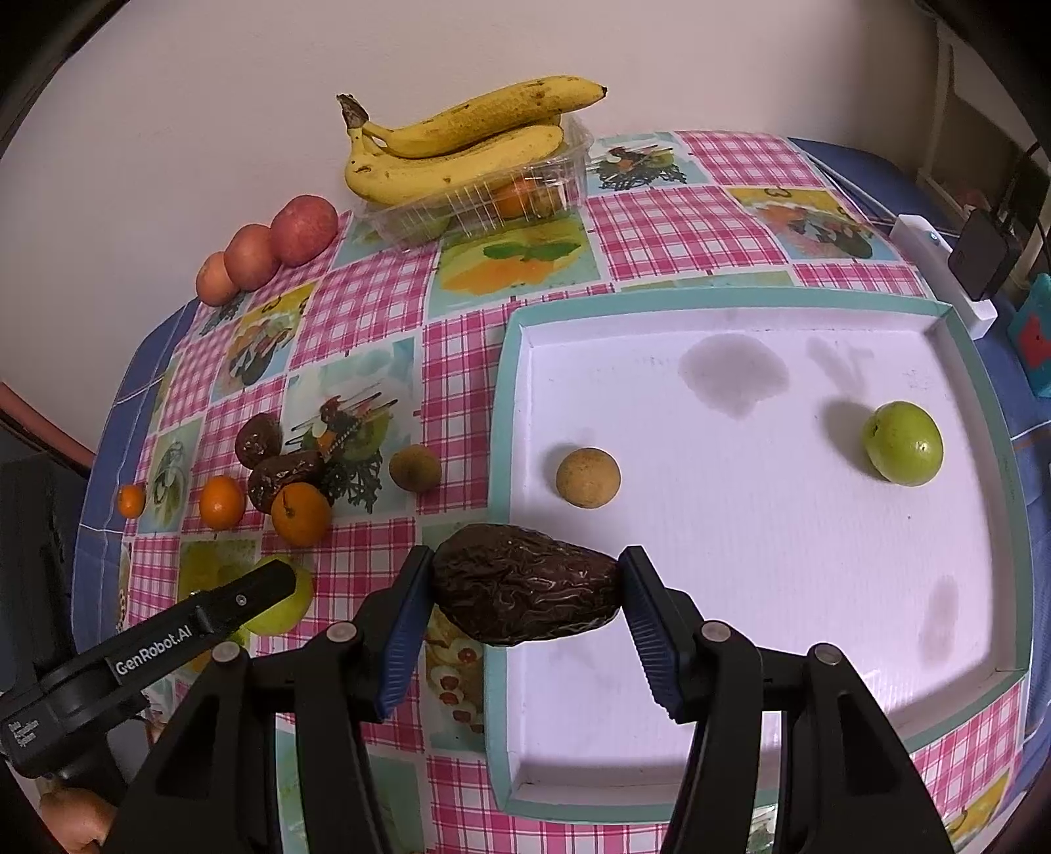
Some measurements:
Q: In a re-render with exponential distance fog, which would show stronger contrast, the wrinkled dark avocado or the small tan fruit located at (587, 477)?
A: The wrinkled dark avocado.
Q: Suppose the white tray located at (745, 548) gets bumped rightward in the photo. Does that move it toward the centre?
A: No.
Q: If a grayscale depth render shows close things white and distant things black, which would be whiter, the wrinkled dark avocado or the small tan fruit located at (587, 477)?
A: The wrinkled dark avocado.
